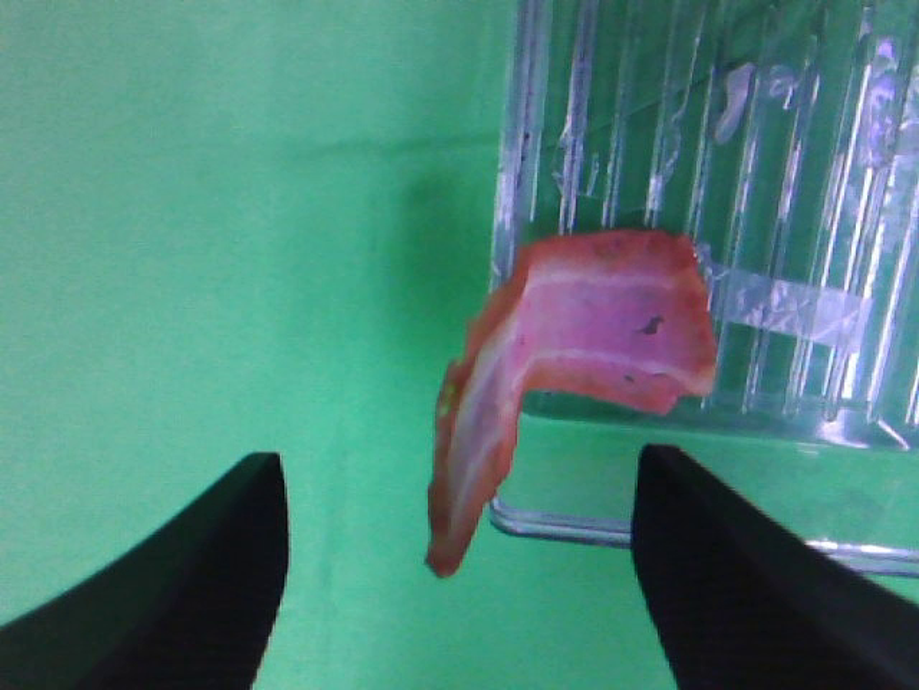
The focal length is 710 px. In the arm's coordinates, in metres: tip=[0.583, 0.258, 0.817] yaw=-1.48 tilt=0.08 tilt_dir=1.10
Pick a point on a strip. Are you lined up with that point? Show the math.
Strip: pixel (598, 315)
Where the gripper would land: (456, 499)
Offset right in the picture ≈ 0.033 m
Offset up in the picture ≈ 0.009 m
Picture right, in the arm's axes = (cos(yaw), sin(yaw)) = (cos(-1.48), sin(-1.48)) = (0.091, -0.996)
Picture up, in the arm's axes = (-sin(yaw), cos(yaw)) = (0.996, 0.091)
Move = offset right × picture right + offset up × picture up = 0.033 × (0.091, -0.996) + 0.009 × (0.996, 0.091) = (0.012, -0.032) m
Target = tip + move = (0.583, 0.258) + (0.012, -0.032) = (0.595, 0.226) m
Length of the move = √(0.012² + (-0.032)²) = 0.034 m
Lined up (within 0.02 m)? 0.034 ≥ 0.02, so no
